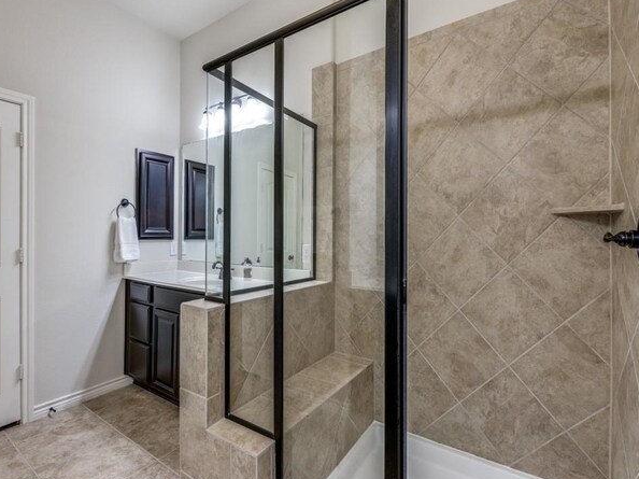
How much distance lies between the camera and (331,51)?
1.45 meters

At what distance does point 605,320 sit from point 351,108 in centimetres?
135

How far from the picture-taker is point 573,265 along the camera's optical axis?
4.51ft

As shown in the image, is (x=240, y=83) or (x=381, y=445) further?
(x=240, y=83)

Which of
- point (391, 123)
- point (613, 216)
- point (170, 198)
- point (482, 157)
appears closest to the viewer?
point (391, 123)

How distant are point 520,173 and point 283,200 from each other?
1086 millimetres

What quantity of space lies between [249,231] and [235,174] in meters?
0.27

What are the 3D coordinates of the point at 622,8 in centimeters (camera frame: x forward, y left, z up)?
(111, -104, 80)

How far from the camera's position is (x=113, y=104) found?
2.46m

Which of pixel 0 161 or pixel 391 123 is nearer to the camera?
pixel 391 123

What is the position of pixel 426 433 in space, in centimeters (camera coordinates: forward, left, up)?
(173, -57, -103)

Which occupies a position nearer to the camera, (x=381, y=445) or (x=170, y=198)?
(x=381, y=445)

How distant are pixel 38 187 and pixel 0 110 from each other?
19.3 inches

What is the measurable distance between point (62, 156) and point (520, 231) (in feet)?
9.38

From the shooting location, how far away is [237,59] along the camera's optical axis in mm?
1392

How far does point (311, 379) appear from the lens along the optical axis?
4.47 feet

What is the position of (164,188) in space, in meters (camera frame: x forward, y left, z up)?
(2.77, 1.37, 0.45)

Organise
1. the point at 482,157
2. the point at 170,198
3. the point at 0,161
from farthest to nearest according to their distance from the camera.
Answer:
the point at 170,198 > the point at 0,161 > the point at 482,157

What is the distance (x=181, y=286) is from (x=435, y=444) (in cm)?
172

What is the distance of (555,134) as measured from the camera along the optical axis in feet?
4.56

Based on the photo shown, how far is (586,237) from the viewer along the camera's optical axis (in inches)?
53.2

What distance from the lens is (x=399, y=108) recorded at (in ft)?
3.27

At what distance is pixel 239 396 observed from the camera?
138cm
